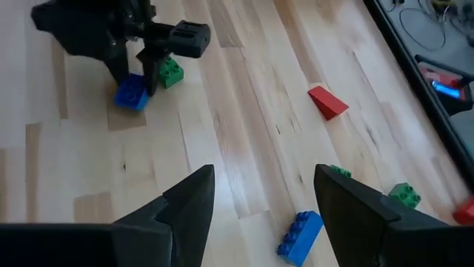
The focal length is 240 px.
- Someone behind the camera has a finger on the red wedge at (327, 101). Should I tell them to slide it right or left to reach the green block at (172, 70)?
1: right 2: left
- 2: left
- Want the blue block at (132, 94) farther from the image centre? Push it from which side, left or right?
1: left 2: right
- 2: right
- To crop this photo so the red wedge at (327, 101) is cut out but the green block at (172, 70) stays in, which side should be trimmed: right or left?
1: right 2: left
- 1: right
